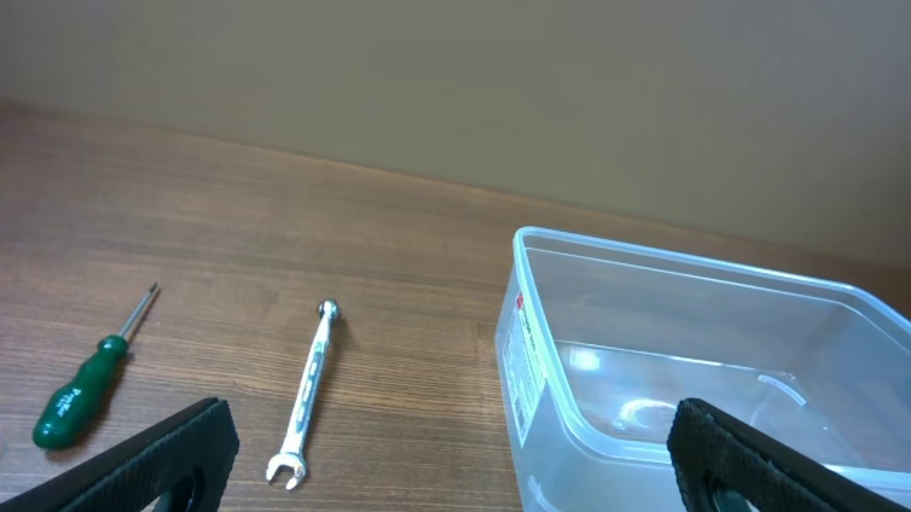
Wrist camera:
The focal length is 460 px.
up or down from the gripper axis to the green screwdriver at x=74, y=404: down
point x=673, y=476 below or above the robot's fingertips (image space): below
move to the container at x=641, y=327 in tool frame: right: 6.0 inches, down: 5.8 inches and forward: 9.7 inches
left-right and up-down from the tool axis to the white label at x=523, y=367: right: 1.5 inches and down: 4.1 inches
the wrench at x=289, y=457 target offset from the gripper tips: left: 3.5 inches, down: 5.2 inches and forward: 4.1 inches
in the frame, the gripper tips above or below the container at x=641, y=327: below
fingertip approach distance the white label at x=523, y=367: 5.6 inches
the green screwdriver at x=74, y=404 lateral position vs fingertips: left: 7.9 inches
